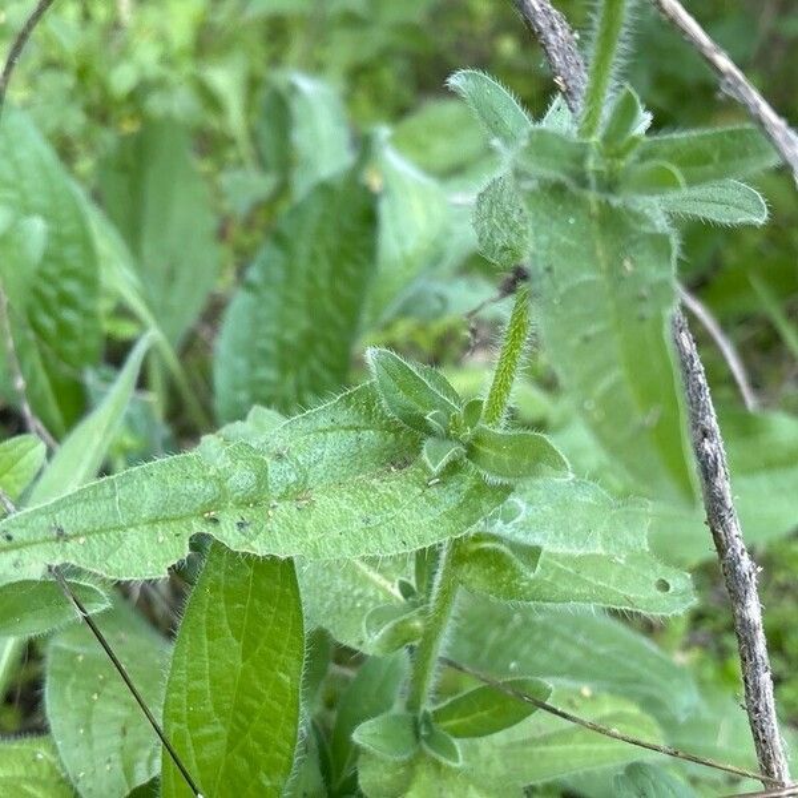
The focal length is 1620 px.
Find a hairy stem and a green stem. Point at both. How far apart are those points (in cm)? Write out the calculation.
Hairy stem: pixel (508, 359), depth ≈ 34.2 cm
Green stem: pixel (434, 627), depth ≈ 36.6 cm
Gap in the image plane ≈ 6.2 cm
Depth gap = 36.6 - 34.2 = 2.4 cm
Distance = √(gap in the image plane² + depth gap²) = √(6.2² + 2.4²) = 6.6 cm
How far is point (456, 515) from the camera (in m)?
0.338
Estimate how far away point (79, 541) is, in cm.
33.1
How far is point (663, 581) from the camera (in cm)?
36.8
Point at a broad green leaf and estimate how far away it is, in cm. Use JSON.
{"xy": [612, 330], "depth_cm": 29.1}
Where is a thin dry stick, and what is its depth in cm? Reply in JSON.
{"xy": [733, 555], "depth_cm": 36.1}
